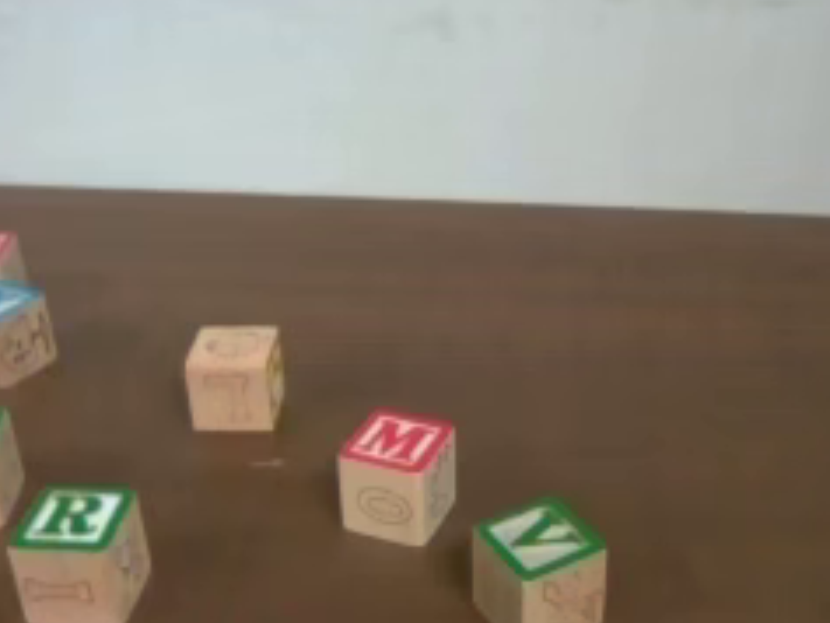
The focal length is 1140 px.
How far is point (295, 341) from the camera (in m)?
0.497
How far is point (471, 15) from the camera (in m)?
0.578
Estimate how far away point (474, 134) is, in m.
0.610
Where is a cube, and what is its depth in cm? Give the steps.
Position in the image: (541, 551)
Edges: (479, 602), (604, 548)
Apparent span = sqrt((604 - 479)**2 + (602 - 548)**2) = 136 px
Actual span ~ 4.2 cm
Depth = focal length * actual span / apparent span = 1140 * 4.2 / 136 = 35.2 cm
